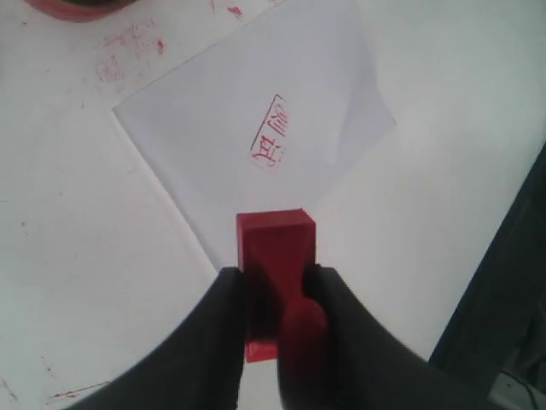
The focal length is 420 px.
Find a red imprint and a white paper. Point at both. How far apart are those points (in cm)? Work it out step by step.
Red imprint: at (269, 143), depth ≈ 22.1 cm
White paper: at (197, 102), depth ≈ 19.7 cm
Offset across the image ≈ 3.7 cm
Depth offset = 22.1 - 19.7 = 2.4 cm
Distance = √(offset across the image² + depth offset²) = √(3.7² + 2.4²) = 4.4 cm
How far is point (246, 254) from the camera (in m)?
0.107
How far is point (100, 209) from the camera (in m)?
0.173
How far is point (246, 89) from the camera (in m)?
0.212
